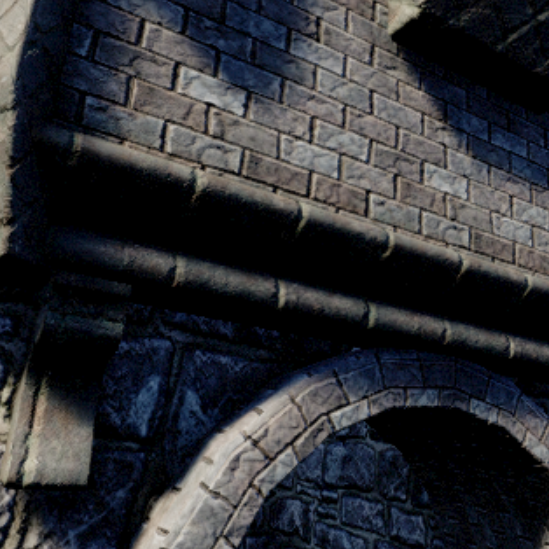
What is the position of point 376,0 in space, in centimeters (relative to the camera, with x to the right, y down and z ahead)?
(59, -161, 328)

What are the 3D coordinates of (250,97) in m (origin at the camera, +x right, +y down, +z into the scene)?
(-0.12, -0.86, 2.68)

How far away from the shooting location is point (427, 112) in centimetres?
331

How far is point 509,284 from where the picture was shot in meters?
3.31

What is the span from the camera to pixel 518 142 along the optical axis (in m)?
3.71

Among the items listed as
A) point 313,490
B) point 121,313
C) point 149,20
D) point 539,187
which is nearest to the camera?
point 121,313

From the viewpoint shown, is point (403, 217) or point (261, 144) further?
point (403, 217)

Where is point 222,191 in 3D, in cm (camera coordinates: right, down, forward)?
(-23, -36, 242)

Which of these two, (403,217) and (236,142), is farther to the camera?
(403,217)

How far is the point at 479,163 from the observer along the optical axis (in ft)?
11.4

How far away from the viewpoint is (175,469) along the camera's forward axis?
8.71 feet

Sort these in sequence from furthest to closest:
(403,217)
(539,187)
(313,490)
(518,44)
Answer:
(313,490), (539,187), (518,44), (403,217)

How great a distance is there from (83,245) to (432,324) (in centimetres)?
189

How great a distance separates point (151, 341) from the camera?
2707 millimetres

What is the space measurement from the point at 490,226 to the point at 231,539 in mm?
2265

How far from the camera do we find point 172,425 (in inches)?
106

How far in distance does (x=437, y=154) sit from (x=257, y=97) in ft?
3.92

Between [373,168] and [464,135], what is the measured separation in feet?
2.67

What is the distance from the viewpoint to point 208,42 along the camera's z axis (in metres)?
2.61

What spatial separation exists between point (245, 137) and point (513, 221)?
187 centimetres

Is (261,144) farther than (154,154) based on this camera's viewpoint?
Yes

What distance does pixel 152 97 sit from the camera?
2.41 m

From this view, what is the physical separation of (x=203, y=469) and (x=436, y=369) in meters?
1.49
